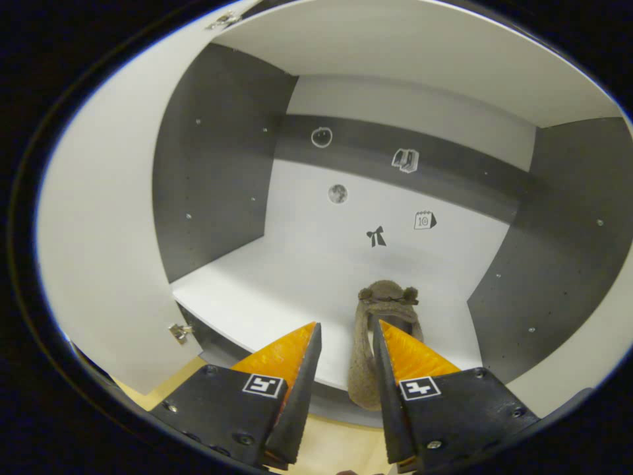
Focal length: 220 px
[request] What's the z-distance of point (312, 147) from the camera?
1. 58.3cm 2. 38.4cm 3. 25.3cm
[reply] 2
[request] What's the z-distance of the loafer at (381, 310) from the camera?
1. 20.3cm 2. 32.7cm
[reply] 1
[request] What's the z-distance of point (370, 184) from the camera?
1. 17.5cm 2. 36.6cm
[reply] 2
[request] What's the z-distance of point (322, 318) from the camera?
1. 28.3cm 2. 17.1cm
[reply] 1
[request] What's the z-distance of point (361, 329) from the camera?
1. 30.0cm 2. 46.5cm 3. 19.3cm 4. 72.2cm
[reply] 3
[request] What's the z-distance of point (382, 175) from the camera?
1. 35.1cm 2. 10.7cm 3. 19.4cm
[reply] 1
